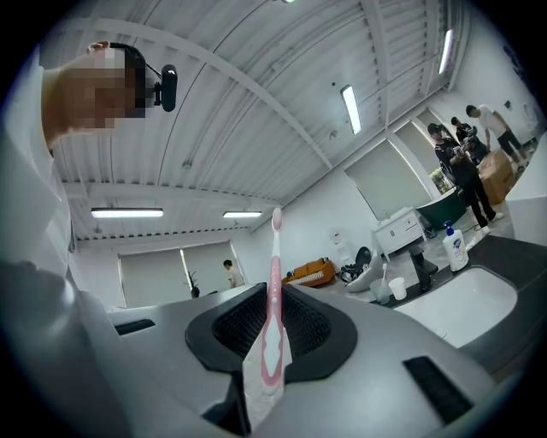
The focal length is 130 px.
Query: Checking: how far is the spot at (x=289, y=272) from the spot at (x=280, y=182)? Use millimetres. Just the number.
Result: 2995
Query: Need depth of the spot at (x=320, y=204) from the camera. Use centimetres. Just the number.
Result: 370.6
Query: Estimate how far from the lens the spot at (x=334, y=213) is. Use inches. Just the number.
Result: 135.7
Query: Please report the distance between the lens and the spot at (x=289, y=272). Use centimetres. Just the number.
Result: 428.2
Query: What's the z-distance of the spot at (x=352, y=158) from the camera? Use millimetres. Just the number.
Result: 3109
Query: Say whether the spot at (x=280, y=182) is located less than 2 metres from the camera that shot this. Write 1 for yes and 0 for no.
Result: 0
